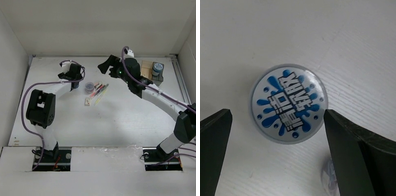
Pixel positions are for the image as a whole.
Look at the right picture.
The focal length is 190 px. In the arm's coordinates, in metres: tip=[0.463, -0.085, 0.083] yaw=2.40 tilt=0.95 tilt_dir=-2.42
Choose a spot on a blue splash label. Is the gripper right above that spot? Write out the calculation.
Blue splash label: pixel (288, 103)
Where the gripper would land: (276, 113)
Gap right in the picture ≈ 0.009 m
Gap up in the picture ≈ 0.008 m
Picture right, in the arm's axes = (cos(yaw), sin(yaw)) = (cos(2.40), sin(2.40)) = (-0.737, 0.675)
Picture up, in the arm's axes = (-sin(yaw), cos(yaw)) = (-0.675, -0.737)
Move = gap right × picture right + gap up × picture up = 0.009 × (-0.737, 0.675) + 0.008 × (-0.675, -0.737) = (-0.012, 0.000) m
Target = tip + move = (0.463, -0.085) + (-0.012, 0.000) = (0.451, -0.085) m
Length of the move = √((-0.012)² + 0.000²) = 0.012 m
Lined up (within 0.02 m)? 0.012 < 0.02, so yes
